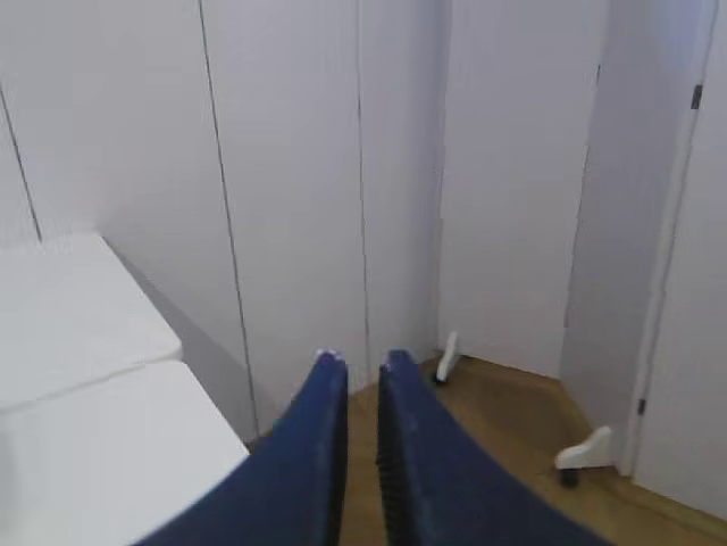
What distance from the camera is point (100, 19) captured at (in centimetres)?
105.1

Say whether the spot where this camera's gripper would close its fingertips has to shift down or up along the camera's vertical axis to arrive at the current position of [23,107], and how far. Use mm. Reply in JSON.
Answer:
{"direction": "up", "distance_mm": 290}

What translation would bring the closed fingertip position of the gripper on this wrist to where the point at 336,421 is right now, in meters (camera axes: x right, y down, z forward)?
(-0.004, 0.003, -0.029)

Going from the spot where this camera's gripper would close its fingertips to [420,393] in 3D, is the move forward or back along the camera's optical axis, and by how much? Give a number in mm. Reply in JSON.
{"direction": "back", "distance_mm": 25}

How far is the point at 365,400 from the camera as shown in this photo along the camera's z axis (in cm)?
169.0

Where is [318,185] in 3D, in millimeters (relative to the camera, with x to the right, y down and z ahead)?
(-124, -170, 1446)

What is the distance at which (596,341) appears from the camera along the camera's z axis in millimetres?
1411

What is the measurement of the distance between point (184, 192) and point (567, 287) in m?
1.036

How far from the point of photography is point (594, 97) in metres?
1.350

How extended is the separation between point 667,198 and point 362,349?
95.1cm

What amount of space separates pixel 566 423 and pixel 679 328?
52.1 centimetres

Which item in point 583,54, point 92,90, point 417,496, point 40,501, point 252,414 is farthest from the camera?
point 252,414

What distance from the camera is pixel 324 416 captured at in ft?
0.292

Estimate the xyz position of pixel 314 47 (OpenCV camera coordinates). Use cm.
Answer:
(-12.3, -47.9, 131.4)

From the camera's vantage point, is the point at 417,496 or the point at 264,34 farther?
the point at 264,34

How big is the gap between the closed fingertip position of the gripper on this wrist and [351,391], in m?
1.670

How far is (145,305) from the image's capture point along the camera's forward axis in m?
0.863

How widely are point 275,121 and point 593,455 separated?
1116 millimetres

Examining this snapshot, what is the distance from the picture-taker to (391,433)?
9.2 cm

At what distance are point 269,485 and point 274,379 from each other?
154.5 centimetres

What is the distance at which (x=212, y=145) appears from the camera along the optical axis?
1.255 meters

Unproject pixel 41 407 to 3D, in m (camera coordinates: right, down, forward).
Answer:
(-0.372, 0.179, 0.645)

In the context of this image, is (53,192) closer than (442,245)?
Yes

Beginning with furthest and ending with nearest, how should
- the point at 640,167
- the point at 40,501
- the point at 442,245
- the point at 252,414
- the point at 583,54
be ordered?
1. the point at 442,245
2. the point at 252,414
3. the point at 583,54
4. the point at 640,167
5. the point at 40,501

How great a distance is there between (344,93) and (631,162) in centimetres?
68.5

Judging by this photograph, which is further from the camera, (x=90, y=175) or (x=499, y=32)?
(x=499, y=32)

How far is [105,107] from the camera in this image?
1108 millimetres
